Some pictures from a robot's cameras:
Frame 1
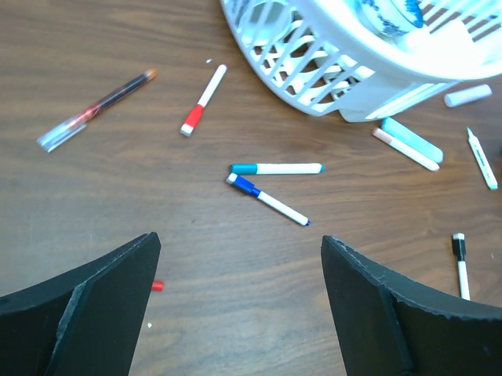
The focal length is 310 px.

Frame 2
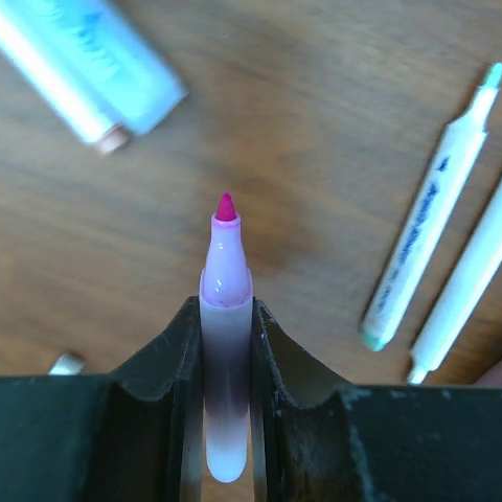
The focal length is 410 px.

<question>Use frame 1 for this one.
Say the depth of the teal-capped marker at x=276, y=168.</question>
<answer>36.6 centimeters.</answer>
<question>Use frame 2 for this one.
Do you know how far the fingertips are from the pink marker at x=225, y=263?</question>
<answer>4.6 centimeters.</answer>
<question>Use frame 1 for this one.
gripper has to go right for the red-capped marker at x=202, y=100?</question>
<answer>No.</answer>
